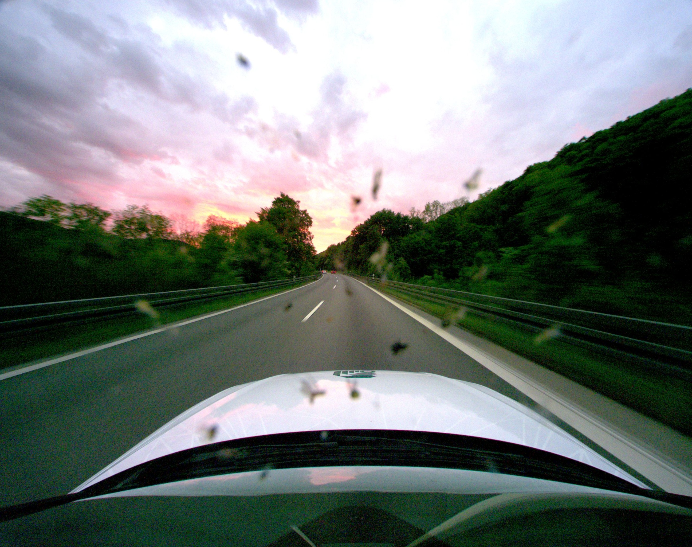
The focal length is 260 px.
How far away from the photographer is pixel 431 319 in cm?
857

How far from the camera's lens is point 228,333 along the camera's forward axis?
6821mm

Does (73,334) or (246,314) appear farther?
(246,314)

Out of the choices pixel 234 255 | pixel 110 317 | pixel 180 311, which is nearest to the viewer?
pixel 110 317

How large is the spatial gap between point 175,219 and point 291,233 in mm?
39117

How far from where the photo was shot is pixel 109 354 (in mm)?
5189

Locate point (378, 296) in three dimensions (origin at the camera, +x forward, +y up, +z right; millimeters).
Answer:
(17506, -1612, 1858)

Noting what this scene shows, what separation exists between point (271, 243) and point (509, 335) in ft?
78.6

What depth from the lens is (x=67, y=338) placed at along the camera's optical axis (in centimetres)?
584

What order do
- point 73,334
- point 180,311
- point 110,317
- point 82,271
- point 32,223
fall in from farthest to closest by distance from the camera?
point 32,223, point 82,271, point 180,311, point 110,317, point 73,334

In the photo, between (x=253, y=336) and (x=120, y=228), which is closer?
(x=253, y=336)

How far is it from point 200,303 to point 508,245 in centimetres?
8640

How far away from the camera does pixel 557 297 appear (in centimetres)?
2109

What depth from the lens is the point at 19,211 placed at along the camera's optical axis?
1859 inches

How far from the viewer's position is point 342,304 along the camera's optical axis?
13.1 metres

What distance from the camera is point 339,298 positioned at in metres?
16.0

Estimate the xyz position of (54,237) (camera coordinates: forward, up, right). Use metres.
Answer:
(48.40, 6.31, -55.49)

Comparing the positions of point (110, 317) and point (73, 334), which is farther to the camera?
point (110, 317)

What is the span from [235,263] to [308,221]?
33.8 metres

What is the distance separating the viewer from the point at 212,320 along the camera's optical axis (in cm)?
877

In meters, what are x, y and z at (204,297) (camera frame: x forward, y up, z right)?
(11.10, -1.10, -6.28)

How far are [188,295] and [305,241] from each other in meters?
49.9

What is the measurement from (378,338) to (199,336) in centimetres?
448
